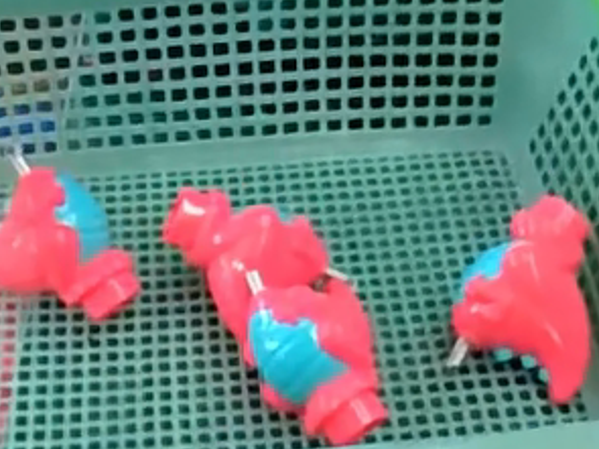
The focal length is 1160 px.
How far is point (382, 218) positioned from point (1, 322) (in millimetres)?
191

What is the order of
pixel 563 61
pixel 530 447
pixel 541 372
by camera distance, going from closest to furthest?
1. pixel 530 447
2. pixel 541 372
3. pixel 563 61

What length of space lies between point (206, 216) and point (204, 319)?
5.3 centimetres

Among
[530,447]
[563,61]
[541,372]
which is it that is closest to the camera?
[530,447]

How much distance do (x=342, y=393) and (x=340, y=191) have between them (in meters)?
0.158

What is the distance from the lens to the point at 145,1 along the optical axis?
518mm

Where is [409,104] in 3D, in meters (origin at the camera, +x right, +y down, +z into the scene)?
(0.054, -0.059, 0.571)

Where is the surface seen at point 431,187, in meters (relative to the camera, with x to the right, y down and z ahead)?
(0.065, -0.018, 0.572)

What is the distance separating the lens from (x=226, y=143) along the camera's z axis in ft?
1.856

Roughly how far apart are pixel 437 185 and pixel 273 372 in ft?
0.525

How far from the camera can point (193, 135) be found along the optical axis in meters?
0.563

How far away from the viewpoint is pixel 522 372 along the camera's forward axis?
0.481 metres

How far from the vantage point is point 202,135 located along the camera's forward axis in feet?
1.852

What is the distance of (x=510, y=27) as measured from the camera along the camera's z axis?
54.7cm

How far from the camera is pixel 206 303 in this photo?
19.83 inches

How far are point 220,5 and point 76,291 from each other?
14.6 centimetres

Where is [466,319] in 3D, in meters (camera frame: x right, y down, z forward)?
(0.068, 0.039, 0.474)

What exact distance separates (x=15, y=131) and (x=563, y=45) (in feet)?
0.849

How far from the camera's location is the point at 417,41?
0.551m

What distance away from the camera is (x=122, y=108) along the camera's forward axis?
550 mm

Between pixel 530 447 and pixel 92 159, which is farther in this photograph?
pixel 92 159

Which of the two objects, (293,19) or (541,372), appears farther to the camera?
(293,19)

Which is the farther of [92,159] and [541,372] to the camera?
[92,159]
